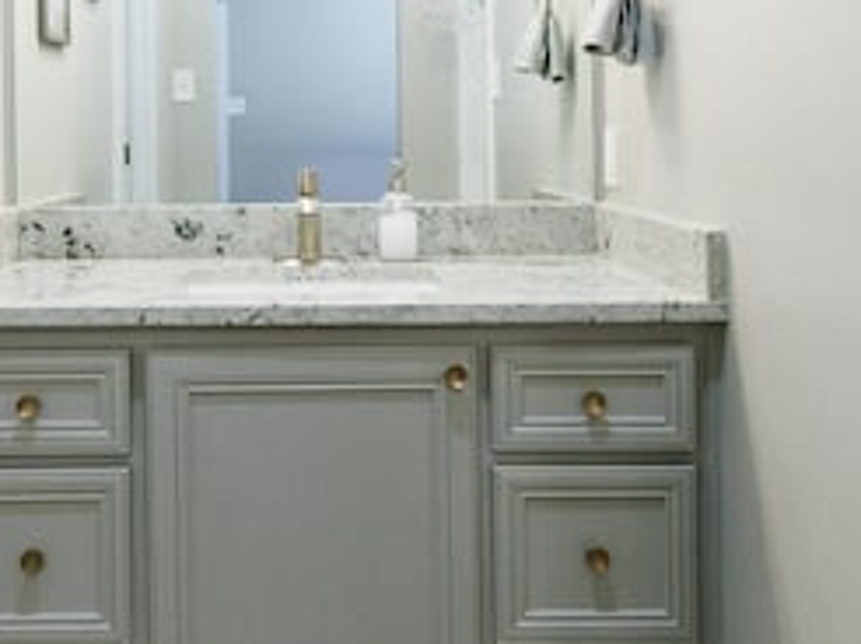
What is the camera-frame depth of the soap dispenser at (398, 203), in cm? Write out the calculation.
Opposite edges: (398, 157), (398, 261)
Actual span across the line of sight ≈ 19.1 cm
Span in the image = 261 - 157 = 104 px
Focal length ≈ 1200 px
Distance from the camera = focal length · actual span / span in the image = 1200 · 19.1 / 104 = 220.4 cm
